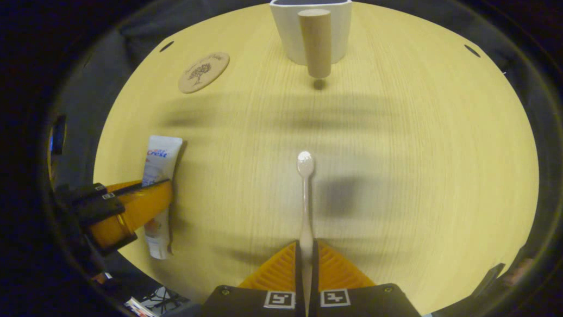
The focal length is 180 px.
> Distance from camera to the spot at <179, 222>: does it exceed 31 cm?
no
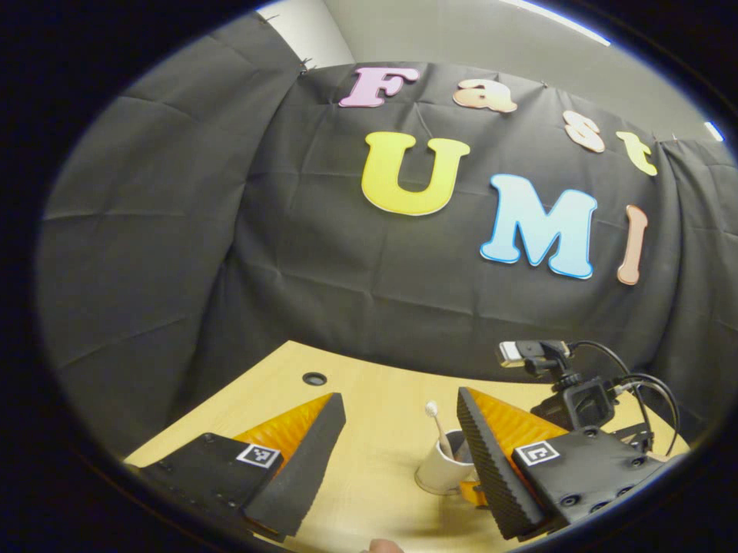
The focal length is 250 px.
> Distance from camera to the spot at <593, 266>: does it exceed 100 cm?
no
